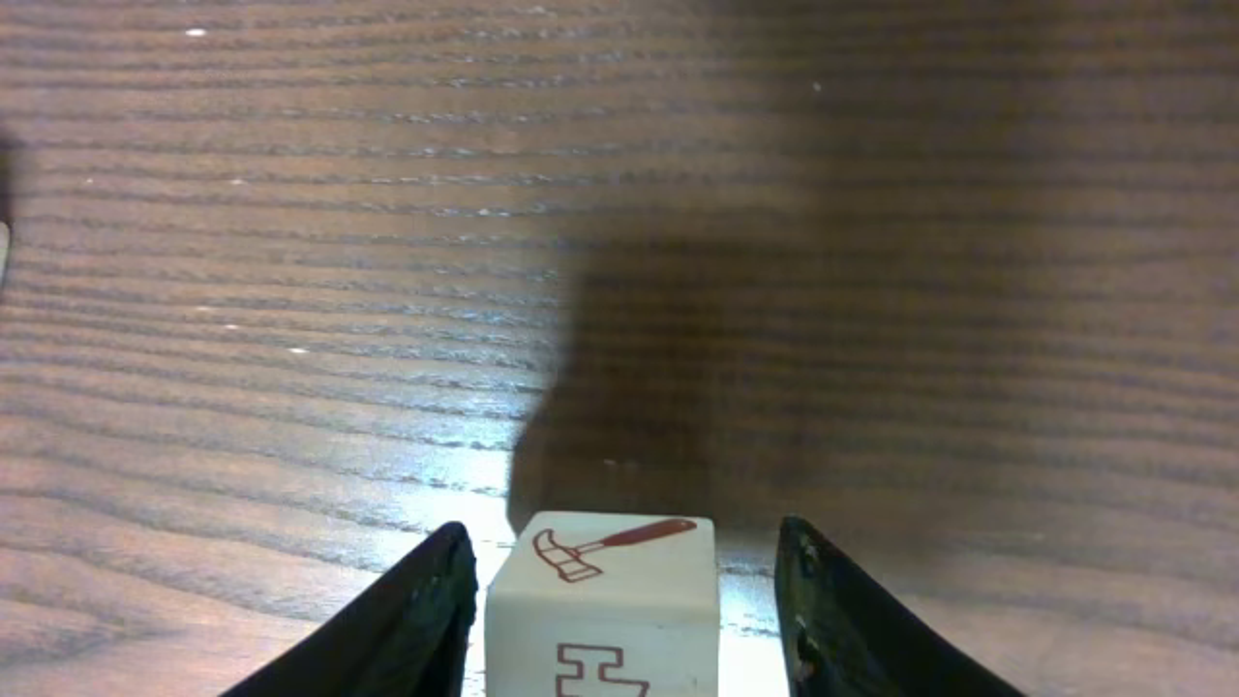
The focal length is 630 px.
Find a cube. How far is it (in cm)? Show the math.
Location: (608, 655)
Edges: (486, 604), (717, 604)
Size in the image = 717 - 486 = 231 px
Actual size ≈ 2.8 cm
Distance from the camera = focal length × actual size / size in the image = 630 × 2.8 / 231 = 7.6 cm
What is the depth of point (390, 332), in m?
0.11
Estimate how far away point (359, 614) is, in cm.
6.7
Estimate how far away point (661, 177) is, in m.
0.10
